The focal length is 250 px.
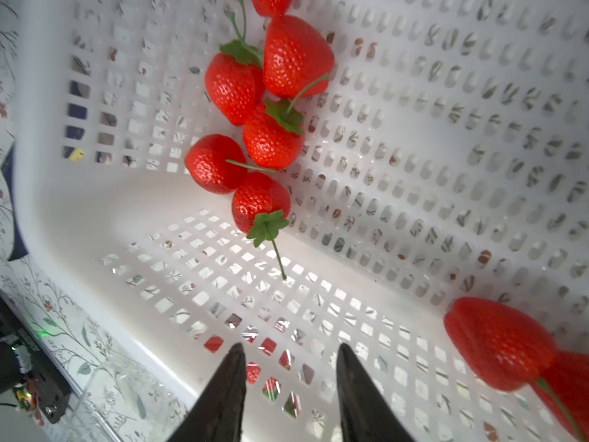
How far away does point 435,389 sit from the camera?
0.134 metres

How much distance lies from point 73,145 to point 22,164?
0.022 meters

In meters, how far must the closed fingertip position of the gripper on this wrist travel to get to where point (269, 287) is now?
0.060

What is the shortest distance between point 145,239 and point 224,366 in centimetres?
10.0

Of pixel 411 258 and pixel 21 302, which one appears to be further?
pixel 21 302

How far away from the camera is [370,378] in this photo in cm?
7.8

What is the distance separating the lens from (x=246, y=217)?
149 mm

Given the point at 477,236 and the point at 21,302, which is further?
the point at 21,302

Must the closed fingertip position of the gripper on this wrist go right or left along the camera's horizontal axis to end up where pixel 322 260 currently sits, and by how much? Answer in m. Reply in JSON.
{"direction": "right", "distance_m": 0.020}

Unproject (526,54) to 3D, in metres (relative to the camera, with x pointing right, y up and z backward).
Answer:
(0.119, 0.079, -0.125)

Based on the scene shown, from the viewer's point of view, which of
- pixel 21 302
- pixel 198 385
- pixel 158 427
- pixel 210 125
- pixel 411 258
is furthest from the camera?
pixel 21 302

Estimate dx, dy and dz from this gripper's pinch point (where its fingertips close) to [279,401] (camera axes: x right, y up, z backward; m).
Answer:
(-0.007, -0.021, -0.008)

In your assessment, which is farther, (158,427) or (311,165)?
(158,427)

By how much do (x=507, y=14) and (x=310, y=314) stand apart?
0.594ft

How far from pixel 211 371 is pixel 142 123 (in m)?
0.136

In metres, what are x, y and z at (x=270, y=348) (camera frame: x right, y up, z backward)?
(-0.012, -0.059, -0.124)

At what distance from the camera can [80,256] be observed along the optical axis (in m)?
0.124

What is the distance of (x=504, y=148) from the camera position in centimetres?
13.4

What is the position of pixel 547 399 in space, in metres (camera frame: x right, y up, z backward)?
(0.119, -0.078, -0.118)

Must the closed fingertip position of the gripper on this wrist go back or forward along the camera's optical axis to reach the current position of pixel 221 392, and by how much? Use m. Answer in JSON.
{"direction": "back", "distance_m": 0.025}

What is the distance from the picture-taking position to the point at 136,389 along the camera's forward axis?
288 millimetres

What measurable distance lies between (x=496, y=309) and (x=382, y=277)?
0.061m

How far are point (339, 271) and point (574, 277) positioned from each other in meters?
0.126

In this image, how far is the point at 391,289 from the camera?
0.169 meters

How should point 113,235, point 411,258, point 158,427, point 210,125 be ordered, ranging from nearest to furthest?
1. point 113,235
2. point 411,258
3. point 210,125
4. point 158,427

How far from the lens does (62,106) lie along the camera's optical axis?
4.60 inches

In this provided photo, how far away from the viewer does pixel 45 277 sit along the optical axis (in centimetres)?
32.6
